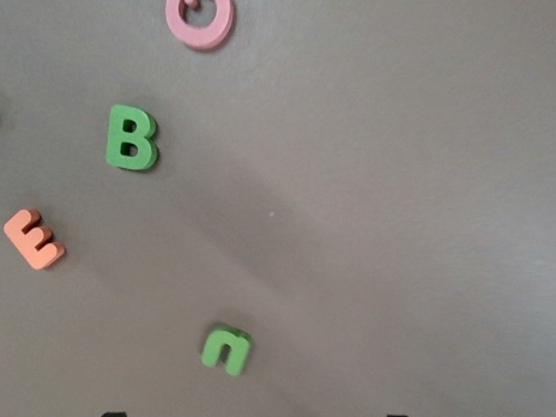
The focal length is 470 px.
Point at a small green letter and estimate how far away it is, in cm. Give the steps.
Location: (131, 125)
Edge pixels: (132, 107), (132, 169)
Size in pixels = 169 − 107 = 62 px
Physical size ≈ 3.1 cm
Depth = focal length × physical size / size in pixels = 470 × 3.1 / 62 = 23.5 cm
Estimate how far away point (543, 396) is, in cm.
25.0
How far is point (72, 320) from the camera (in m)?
0.275
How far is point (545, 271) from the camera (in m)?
0.235
